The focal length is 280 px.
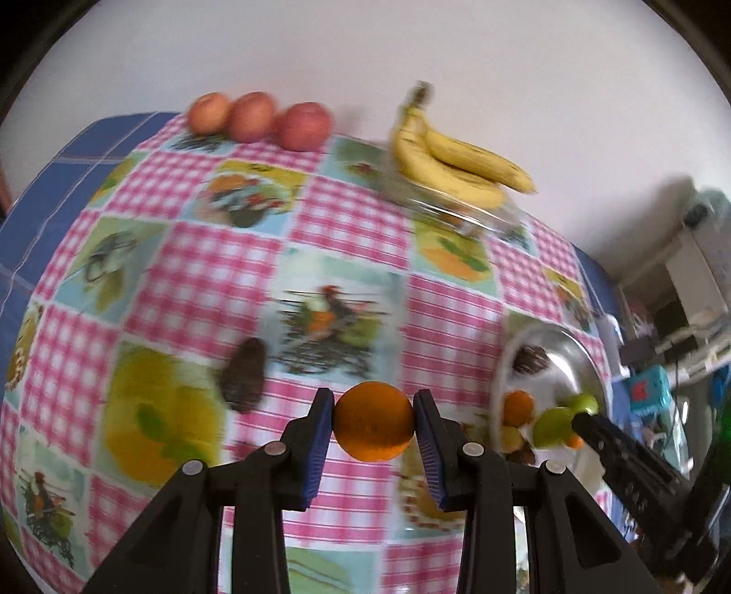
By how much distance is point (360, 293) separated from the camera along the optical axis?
258 mm

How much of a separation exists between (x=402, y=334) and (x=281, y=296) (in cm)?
11.3

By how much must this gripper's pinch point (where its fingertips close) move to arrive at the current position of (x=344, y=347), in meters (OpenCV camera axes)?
(-0.021, -0.012, 0.103)

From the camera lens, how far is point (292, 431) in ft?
0.273

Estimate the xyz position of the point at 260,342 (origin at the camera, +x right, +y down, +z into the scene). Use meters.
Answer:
(-0.082, 0.016, 0.199)

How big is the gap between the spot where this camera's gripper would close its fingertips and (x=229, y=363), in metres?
0.111

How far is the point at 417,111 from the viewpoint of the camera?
259mm

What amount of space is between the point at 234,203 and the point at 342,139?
0.224 metres

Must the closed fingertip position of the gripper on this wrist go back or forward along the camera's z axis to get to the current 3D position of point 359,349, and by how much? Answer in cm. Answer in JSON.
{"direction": "forward", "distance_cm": 10.7}

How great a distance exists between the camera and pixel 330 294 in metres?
0.249

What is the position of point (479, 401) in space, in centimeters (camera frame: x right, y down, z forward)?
(10.7, 7.9, 25.2)

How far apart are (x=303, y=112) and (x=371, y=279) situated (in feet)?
0.822

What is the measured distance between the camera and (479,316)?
0.946 feet

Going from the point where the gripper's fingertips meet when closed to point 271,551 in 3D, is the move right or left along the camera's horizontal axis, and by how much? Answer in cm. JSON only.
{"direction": "left", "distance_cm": 1.9}

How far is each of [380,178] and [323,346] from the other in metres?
0.257

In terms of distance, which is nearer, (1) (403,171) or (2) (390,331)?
(2) (390,331)

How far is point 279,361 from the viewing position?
0.212m

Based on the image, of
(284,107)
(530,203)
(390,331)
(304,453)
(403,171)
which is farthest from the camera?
(530,203)

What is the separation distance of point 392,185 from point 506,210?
0.160 metres

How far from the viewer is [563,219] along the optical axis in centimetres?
45.2

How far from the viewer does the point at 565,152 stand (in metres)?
0.334

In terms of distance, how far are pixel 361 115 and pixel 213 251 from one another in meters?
0.317

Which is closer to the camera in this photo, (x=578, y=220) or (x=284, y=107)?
(x=284, y=107)

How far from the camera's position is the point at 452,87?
0.292m

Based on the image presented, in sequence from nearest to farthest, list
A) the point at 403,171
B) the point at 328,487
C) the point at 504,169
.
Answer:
the point at 328,487
the point at 403,171
the point at 504,169

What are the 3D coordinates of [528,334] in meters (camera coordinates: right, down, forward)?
(0.169, 0.014, 0.265)

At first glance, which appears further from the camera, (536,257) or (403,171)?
(536,257)
